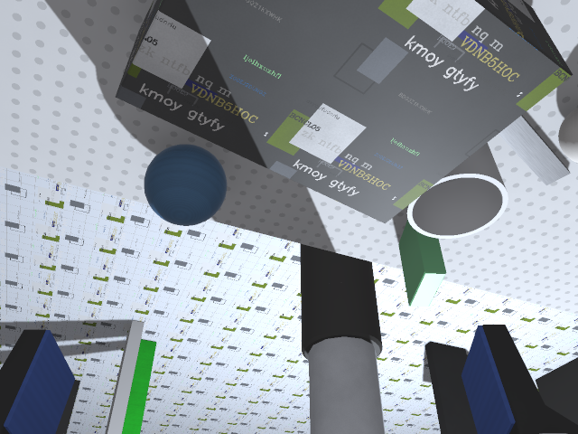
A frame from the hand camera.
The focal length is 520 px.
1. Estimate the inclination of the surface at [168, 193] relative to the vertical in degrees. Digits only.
54
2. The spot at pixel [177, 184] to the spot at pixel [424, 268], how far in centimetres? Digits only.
19
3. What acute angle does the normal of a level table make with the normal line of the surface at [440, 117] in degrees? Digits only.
0
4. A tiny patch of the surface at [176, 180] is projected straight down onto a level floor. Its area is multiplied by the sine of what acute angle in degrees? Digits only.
38
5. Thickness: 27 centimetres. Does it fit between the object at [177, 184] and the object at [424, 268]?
No
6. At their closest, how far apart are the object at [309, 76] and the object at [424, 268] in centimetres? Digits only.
7
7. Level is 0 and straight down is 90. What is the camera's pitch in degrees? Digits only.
40
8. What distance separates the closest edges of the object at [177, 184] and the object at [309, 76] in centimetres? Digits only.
5
